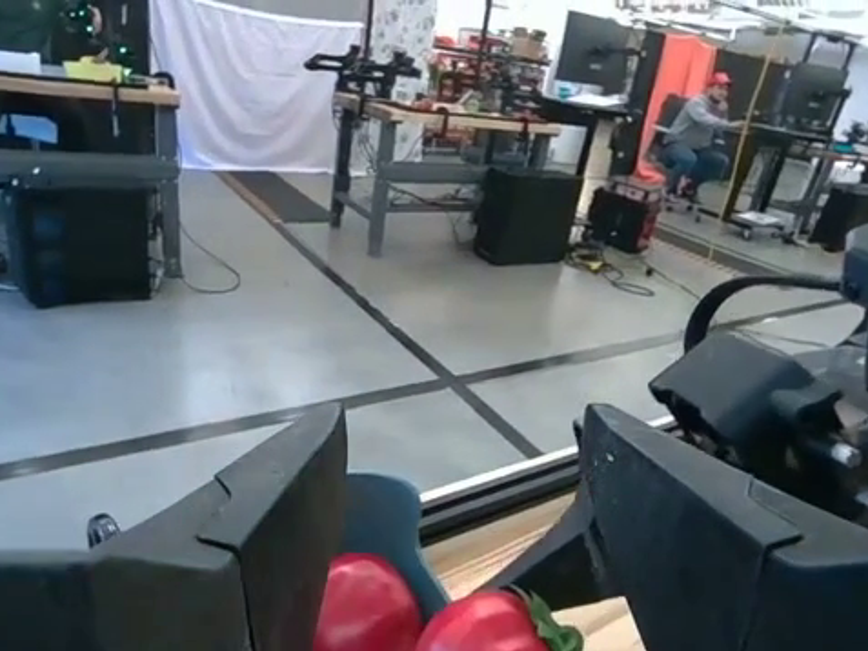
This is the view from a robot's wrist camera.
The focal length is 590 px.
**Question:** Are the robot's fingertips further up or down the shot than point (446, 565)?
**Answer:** up

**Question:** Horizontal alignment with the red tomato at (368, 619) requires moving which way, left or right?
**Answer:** left

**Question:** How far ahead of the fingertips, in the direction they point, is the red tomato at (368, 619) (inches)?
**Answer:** 4.1

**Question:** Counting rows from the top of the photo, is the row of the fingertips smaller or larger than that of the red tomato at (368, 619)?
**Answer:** smaller

